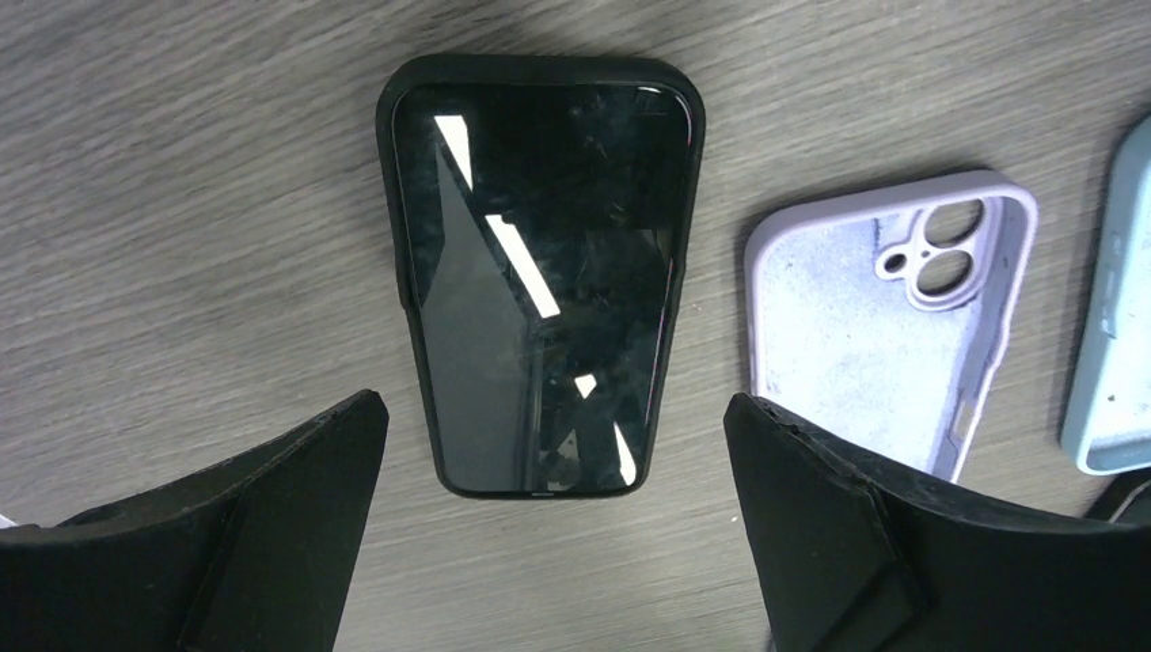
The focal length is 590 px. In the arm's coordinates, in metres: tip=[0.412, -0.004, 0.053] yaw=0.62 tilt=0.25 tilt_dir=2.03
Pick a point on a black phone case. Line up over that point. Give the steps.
Black phone case: at (437, 68)
Spot straight below the gripper: (560, 336)
Gap right in the image ~ -0.026 m
Gap up in the image ~ 0.074 m
Image right, in the arm's axes = (cos(yaw), sin(yaw)) = (cos(0.62), sin(0.62)) = (0.814, 0.581)
Image up, in the arm's axes = (-sin(yaw), cos(yaw)) = (-0.581, 0.814)
Move = gap right * image right + gap up * image up = -0.026 * (0.814, 0.581) + 0.074 * (-0.581, 0.814) = (-0.064, 0.045) m
Goal = tip + move = (0.412, -0.004) + (-0.064, 0.045) = (0.348, 0.041) m
Length of the move = sqrt((-0.064)**2 + 0.045**2) = 0.078 m
Already lined up (within 0.02 m)? 0.078 >= 0.02, so no
